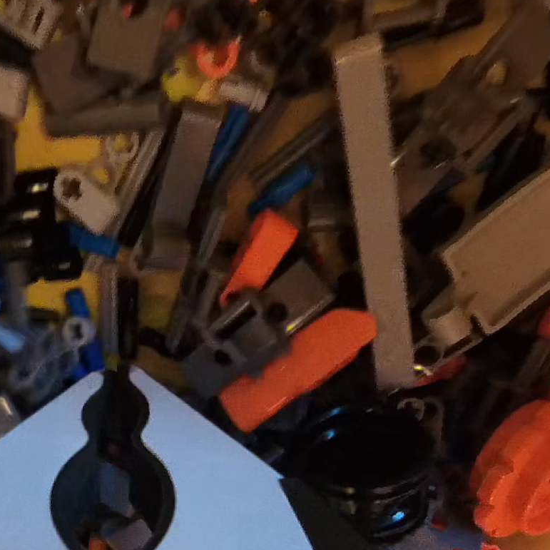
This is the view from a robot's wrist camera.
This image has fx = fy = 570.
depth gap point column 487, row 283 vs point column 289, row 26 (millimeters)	26
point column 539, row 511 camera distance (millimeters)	154
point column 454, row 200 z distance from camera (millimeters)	145
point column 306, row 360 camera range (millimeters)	133
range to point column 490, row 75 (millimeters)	139
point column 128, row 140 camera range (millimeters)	130
